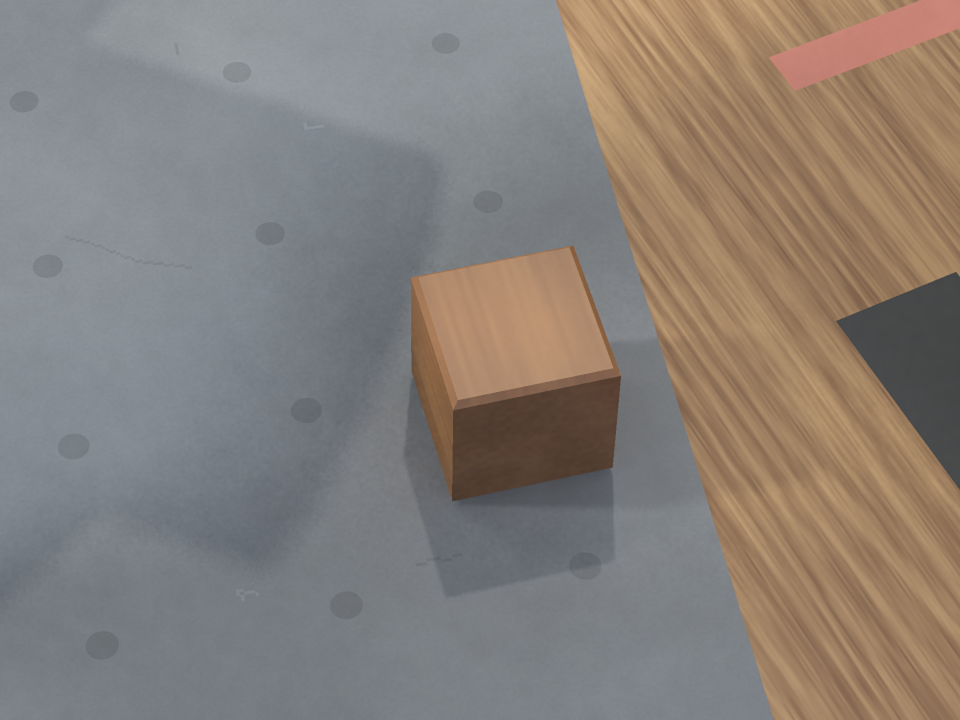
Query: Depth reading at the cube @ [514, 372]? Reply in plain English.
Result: Maybe 22.3 inches.
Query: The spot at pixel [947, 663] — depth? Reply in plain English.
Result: I'd estimate 22.4 inches.
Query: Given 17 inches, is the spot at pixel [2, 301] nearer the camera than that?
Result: nope
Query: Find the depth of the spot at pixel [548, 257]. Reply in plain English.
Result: Its depth is about 23.0 inches.
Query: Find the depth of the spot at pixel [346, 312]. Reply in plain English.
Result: 24.4 inches or so.
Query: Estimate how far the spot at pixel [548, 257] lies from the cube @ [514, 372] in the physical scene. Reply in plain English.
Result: Around 1.2 inches, point to point.
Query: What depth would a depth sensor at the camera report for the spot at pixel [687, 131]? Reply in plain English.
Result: 25.7 inches, roughly.
